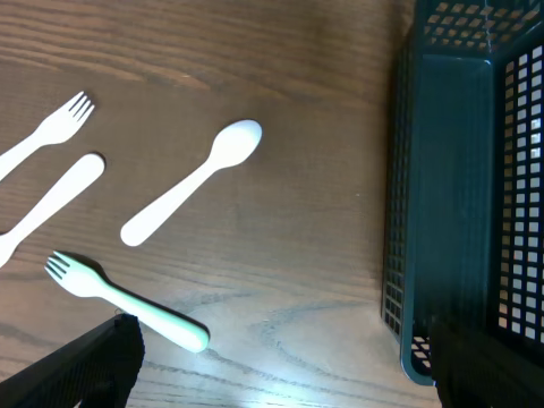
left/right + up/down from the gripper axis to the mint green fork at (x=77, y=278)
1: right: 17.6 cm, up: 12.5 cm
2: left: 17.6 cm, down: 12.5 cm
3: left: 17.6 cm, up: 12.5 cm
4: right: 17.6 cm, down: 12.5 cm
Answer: 2
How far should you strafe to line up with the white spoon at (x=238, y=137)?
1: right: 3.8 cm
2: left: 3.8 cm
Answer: 2
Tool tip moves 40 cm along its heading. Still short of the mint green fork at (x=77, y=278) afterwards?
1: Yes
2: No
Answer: 2
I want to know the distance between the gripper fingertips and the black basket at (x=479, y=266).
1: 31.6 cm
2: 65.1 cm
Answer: 1
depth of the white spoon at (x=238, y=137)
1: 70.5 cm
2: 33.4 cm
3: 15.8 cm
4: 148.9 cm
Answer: 2
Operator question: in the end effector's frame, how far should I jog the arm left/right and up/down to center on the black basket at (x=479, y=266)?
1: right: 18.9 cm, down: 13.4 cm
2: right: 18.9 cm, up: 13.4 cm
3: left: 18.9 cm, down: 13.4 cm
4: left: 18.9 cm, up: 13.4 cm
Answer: 1
